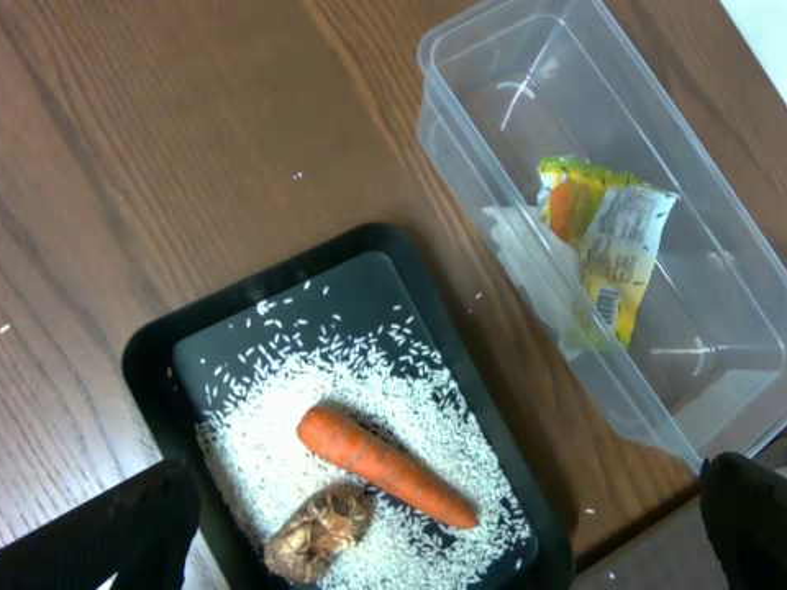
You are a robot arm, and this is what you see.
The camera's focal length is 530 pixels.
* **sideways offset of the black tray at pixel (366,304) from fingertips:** left: 5.9cm
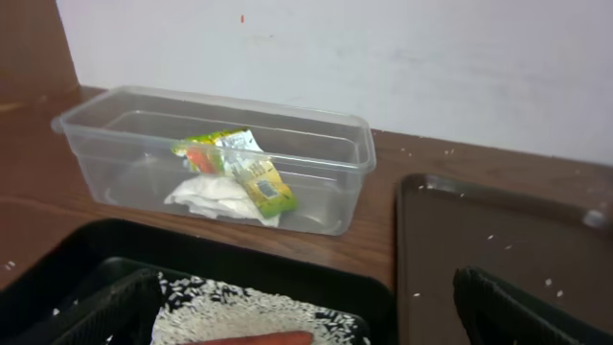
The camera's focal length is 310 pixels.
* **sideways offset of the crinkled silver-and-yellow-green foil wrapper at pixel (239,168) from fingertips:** left: 6.6cm
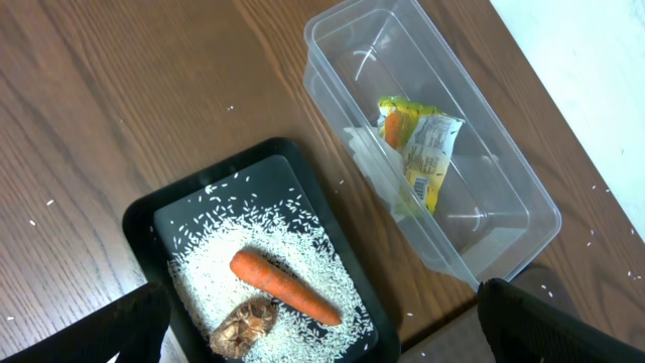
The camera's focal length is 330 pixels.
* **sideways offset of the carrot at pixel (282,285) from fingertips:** left: 4.3cm
